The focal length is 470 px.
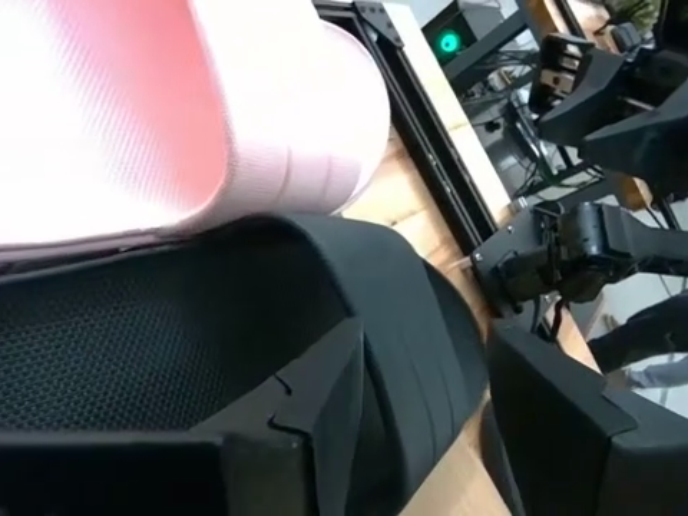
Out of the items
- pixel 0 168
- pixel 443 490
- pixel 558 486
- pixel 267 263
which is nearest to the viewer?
pixel 558 486

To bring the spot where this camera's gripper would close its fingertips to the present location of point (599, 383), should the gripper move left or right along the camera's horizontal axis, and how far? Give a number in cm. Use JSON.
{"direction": "right", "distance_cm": 1.9}

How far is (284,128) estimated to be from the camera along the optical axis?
140 mm

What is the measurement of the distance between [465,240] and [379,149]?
36.3 cm

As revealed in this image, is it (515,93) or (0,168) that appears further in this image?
(515,93)

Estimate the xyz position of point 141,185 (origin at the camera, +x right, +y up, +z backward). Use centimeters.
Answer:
(-5.6, 2.0, -13.5)

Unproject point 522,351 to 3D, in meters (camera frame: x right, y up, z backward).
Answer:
(0.033, -0.017, -0.082)

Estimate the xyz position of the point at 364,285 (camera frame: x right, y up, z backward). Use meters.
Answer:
(0.006, -0.008, -0.130)

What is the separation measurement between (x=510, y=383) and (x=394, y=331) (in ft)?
0.162

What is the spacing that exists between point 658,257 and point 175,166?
1.529 feet

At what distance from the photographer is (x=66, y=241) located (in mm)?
122

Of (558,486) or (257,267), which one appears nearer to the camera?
(558,486)

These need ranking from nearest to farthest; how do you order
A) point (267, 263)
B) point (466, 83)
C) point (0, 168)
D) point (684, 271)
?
1. point (0, 168)
2. point (267, 263)
3. point (684, 271)
4. point (466, 83)

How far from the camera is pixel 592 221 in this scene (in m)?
0.459

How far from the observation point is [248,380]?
13.8 centimetres

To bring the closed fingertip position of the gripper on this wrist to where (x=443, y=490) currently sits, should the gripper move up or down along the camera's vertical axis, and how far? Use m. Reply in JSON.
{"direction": "down", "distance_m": 0.085}

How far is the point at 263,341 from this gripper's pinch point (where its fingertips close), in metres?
0.057

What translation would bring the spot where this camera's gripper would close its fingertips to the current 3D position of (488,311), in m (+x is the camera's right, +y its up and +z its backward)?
(0.148, -0.043, -0.424)

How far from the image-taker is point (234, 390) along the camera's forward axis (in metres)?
0.137

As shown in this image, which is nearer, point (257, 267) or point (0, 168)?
point (0, 168)

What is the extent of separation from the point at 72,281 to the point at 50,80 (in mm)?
55

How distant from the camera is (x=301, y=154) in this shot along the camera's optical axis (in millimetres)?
148

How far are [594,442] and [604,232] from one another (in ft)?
1.502

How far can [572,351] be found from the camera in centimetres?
60.2

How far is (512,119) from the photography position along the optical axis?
2462 mm

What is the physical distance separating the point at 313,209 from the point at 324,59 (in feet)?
0.182

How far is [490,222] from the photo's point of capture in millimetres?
586
